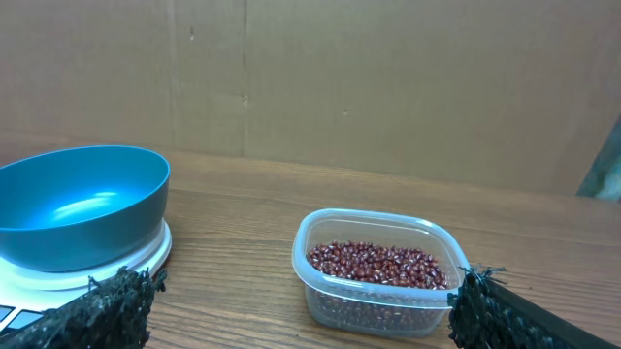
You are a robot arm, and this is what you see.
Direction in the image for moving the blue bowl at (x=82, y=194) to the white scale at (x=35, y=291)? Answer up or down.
down

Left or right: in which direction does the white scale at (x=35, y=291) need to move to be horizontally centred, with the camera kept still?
right

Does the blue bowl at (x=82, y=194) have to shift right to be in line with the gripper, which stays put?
yes

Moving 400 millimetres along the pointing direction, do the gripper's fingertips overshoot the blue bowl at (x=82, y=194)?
yes

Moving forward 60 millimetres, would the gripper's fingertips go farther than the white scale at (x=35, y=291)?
no

